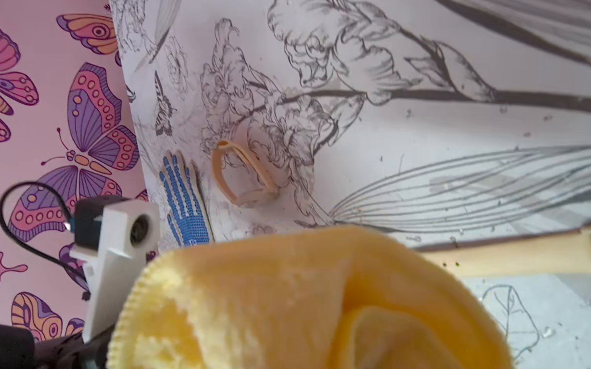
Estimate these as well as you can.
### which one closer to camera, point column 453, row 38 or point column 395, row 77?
point column 453, row 38

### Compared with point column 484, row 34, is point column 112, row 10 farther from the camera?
yes

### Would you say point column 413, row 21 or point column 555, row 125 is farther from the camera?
point column 413, row 21

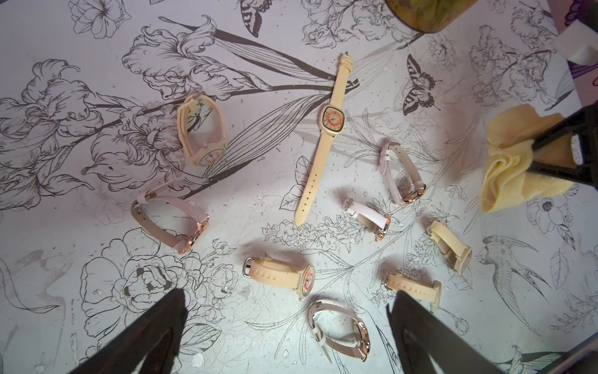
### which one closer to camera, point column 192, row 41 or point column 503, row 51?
point column 192, row 41

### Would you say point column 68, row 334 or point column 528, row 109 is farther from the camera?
point column 528, row 109

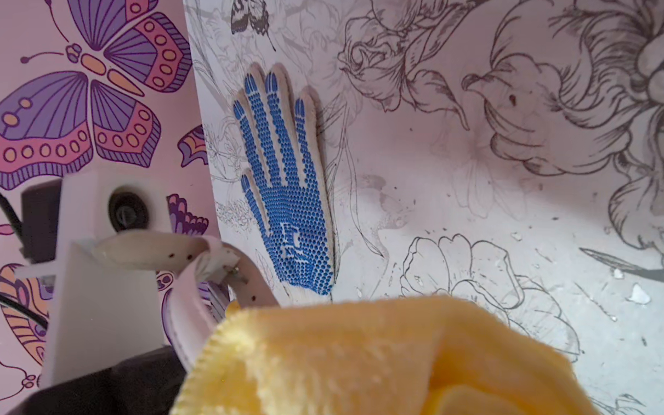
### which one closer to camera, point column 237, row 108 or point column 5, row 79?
point column 237, row 108

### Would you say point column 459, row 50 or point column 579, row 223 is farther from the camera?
point column 459, row 50

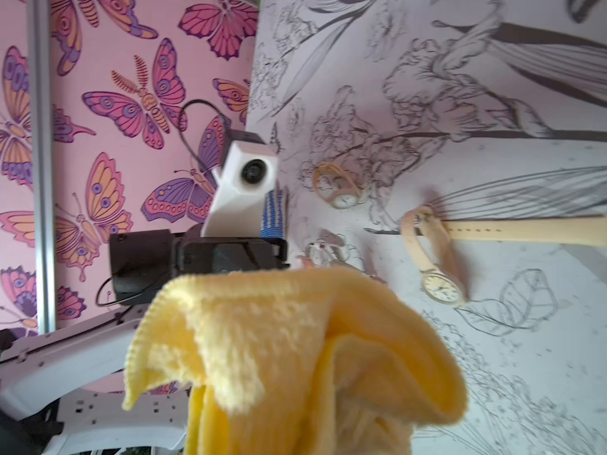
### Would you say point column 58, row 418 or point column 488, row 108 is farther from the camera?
point column 58, row 418

